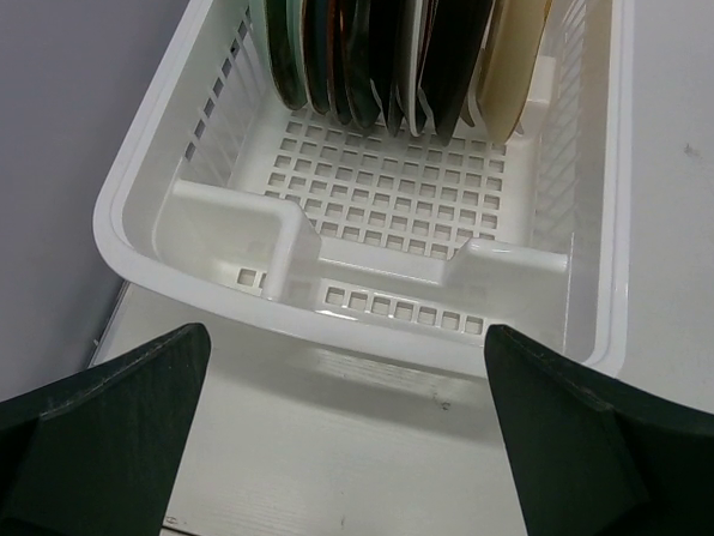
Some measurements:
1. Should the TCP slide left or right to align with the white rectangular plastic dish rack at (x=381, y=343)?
Right.
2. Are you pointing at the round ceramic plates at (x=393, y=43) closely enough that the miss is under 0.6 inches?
No.
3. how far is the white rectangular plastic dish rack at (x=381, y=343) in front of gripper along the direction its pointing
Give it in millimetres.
51 millimetres.
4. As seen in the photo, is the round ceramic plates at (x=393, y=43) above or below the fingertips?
Above.
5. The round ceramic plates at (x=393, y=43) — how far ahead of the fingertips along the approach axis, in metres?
0.24 metres.
